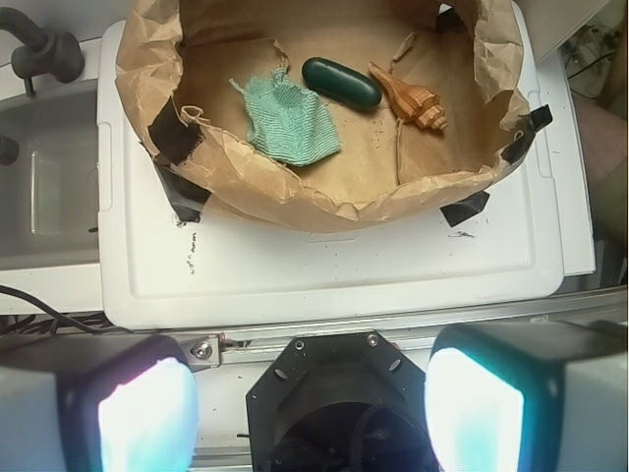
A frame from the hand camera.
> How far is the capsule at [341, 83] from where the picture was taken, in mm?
273 millimetres
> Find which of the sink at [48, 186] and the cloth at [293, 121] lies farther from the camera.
the sink
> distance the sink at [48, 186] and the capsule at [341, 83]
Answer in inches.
14.0 inches
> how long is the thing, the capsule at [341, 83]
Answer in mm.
73 millimetres
